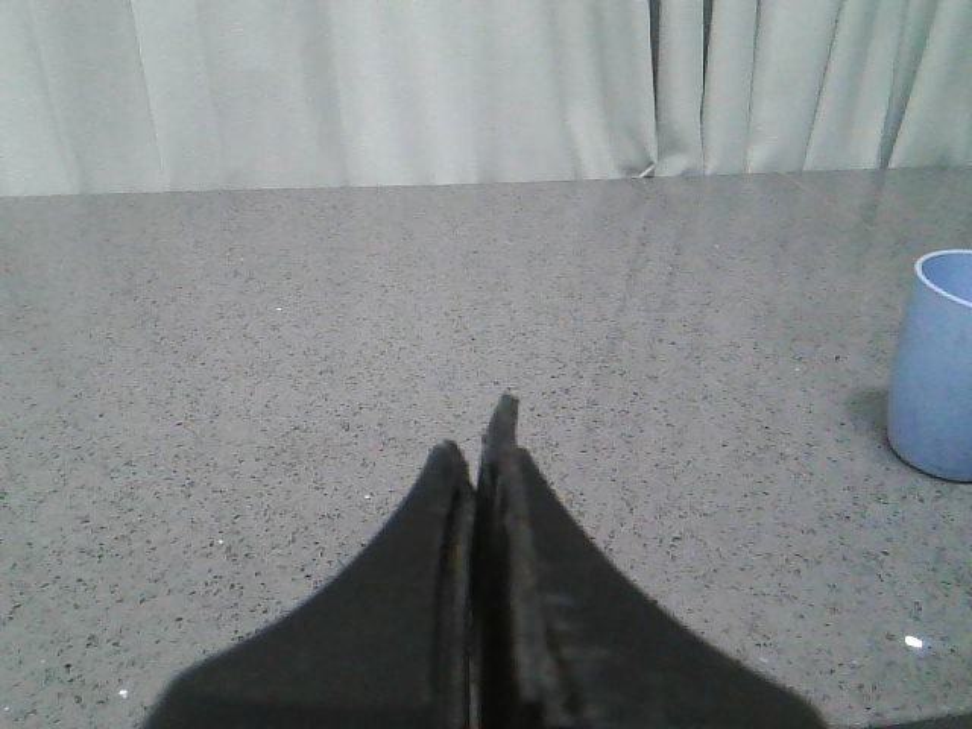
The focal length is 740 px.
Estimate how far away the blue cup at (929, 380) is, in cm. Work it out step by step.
Actual size ≈ 11.6 cm
Edges: (929, 254), (929, 474)
Apparent size = 474 - 254 = 220 px
Depth = focal length × actual size / apparent size = 740 × 11.6 / 220 = 39.0 cm
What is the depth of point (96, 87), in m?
0.723
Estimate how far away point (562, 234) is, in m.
0.693
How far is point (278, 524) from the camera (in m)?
0.366
